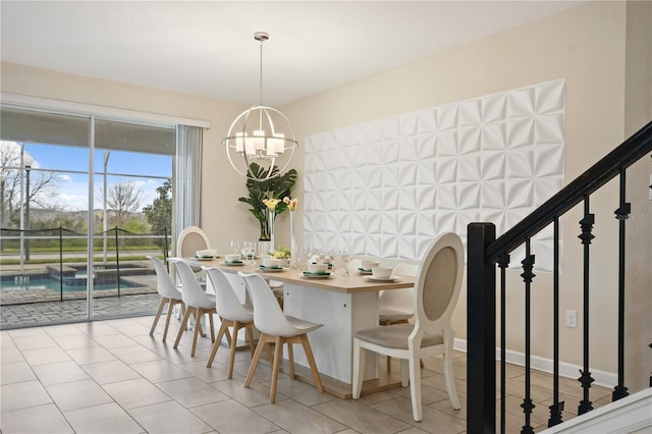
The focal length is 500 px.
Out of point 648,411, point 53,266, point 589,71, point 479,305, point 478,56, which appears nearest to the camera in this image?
point 648,411

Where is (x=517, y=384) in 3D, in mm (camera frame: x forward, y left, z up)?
(3572, -1361, -1194)

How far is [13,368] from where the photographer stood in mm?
3889

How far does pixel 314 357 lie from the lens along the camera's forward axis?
3.74 metres

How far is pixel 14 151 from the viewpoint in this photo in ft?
17.8

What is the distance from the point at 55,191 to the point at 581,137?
17.5 feet

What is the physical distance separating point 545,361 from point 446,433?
162 centimetres

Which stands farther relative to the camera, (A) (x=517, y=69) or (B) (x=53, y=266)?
(B) (x=53, y=266)

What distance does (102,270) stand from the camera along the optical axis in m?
5.98

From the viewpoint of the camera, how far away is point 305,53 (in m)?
4.90

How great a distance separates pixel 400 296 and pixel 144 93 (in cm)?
412

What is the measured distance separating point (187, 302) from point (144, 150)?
8.83 ft

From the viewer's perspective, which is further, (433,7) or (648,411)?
(433,7)

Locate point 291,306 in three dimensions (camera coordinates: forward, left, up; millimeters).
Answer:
(3961, 270, -704)

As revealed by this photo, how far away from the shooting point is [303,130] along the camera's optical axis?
6672 mm

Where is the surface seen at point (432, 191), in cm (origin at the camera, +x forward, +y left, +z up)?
(483, -103, 25)

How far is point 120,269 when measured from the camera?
611cm

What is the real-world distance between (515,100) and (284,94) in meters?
3.20

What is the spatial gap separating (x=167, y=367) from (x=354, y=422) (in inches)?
69.4

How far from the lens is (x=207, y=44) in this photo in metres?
4.66

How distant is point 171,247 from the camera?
6.48m

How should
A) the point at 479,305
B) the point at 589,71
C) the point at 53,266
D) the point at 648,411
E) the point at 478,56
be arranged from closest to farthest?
1. the point at 648,411
2. the point at 479,305
3. the point at 589,71
4. the point at 478,56
5. the point at 53,266

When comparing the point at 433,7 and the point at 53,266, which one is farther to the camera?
the point at 53,266
